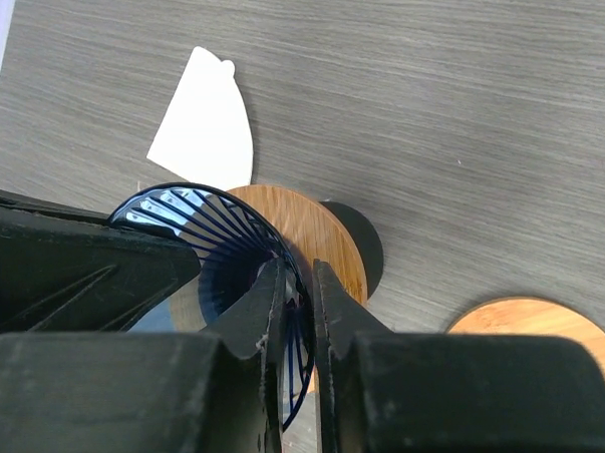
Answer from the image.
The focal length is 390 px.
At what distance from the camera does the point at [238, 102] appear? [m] 0.344 m
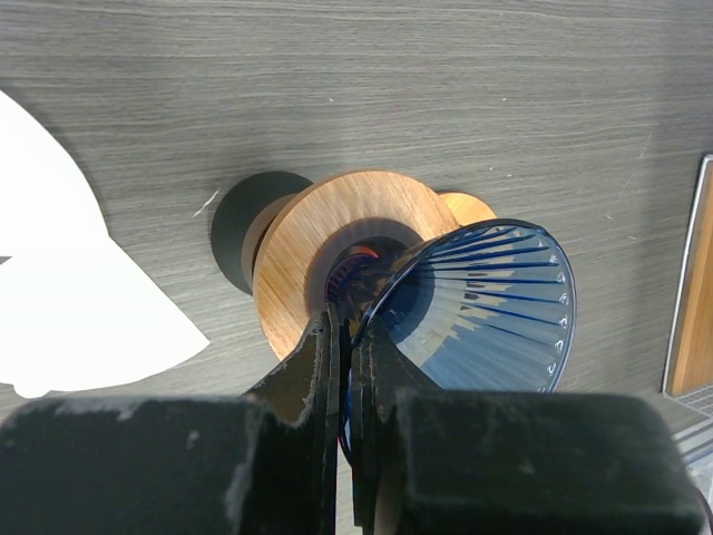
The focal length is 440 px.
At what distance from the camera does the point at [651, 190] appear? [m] 0.464 m
